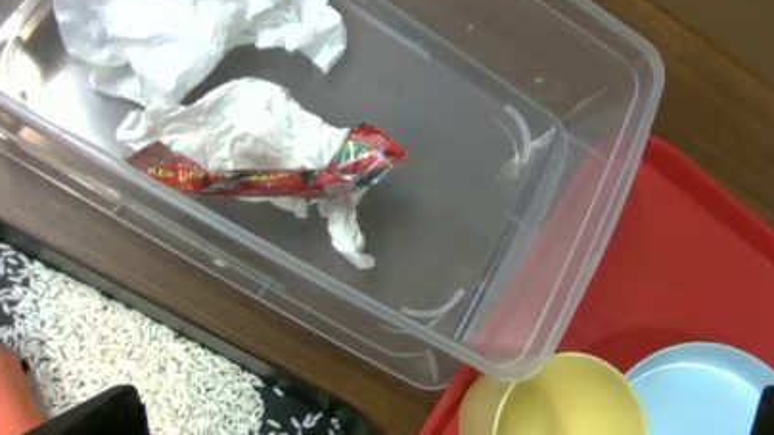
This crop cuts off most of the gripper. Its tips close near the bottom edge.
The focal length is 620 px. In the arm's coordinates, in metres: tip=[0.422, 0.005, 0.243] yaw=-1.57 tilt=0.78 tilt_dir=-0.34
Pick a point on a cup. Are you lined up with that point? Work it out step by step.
Cup: at (550, 426)
Spot straight below the gripper: (304, 384)
Offset right in the image ~ 0.136 m
Offset up in the image ~ -0.023 m
Image right, in the arm's axes = (cos(yaw), sin(yaw)) = (cos(-1.57), sin(-1.57)) = (0.001, -1.000)
Image up, in the arm's axes = (-sin(yaw), cos(yaw)) = (1.000, 0.001)
Move = offset right * image right + offset up * image up = 0.136 * (0.001, -1.000) + (-0.023) * (1.000, 0.001) = (-0.023, -0.136) m
Goal = tip + move = (0.422, 0.005) + (-0.023, -0.136) = (0.399, -0.131) m
Length of the move = sqrt((-0.023)**2 + (-0.136)**2) = 0.138 m
Lined up (within 0.02 m)? 0.138 >= 0.02, so no
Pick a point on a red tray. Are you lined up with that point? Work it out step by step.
Red tray: at (704, 280)
Spot straight below the gripper: (304, 384)
Offset right in the image ~ 0.258 m
Offset up in the image ~ 0.067 m
Image right, in the arm's axes = (cos(yaw), sin(yaw)) = (cos(-1.57), sin(-1.57)) = (0.001, -1.000)
Image up, in the arm's axes = (-sin(yaw), cos(yaw)) = (1.000, 0.001)
Move = offset right * image right + offset up * image up = 0.258 * (0.001, -1.000) + 0.067 * (1.000, 0.001) = (0.067, -0.258) m
Goal = tip + move = (0.422, 0.005) + (0.067, -0.258) = (0.489, -0.253) m
Length of the move = sqrt(0.067**2 + (-0.258)**2) = 0.267 m
Lined up (within 0.02 m)? 0.267 >= 0.02, so no
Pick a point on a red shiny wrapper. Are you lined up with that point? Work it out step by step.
Red shiny wrapper: at (370, 152)
Spot straight below the gripper: (304, 384)
Offset right in the image ~ 0.018 m
Offset up in the image ~ 0.110 m
Image right, in the arm's axes = (cos(yaw), sin(yaw)) = (cos(-1.57), sin(-1.57)) = (0.001, -1.000)
Image up, in the arm's axes = (-sin(yaw), cos(yaw)) = (1.000, 0.001)
Move = offset right * image right + offset up * image up = 0.018 * (0.001, -1.000) + 0.110 * (1.000, 0.001) = (0.110, -0.018) m
Goal = tip + move = (0.422, 0.005) + (0.110, -0.018) = (0.532, -0.013) m
Length of the move = sqrt(0.110**2 + (-0.018)**2) = 0.111 m
Lined up (within 0.02 m)? 0.111 >= 0.02, so no
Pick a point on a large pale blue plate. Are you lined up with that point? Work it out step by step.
Large pale blue plate: at (698, 382)
Spot straight below the gripper: (304, 384)
Offset right in the image ~ 0.244 m
Offset up in the image ~ 0.001 m
Image right, in the arm's axes = (cos(yaw), sin(yaw)) = (cos(-1.57), sin(-1.57)) = (0.001, -1.000)
Image up, in the arm's axes = (-sin(yaw), cos(yaw)) = (1.000, 0.001)
Move = offset right * image right + offset up * image up = 0.244 * (0.001, -1.000) + 0.001 * (1.000, 0.001) = (0.001, -0.244) m
Goal = tip + move = (0.422, 0.005) + (0.001, -0.244) = (0.423, -0.239) m
Length of the move = sqrt(0.001**2 + (-0.244)**2) = 0.244 m
Lined up (within 0.02 m)? 0.244 >= 0.02, so no
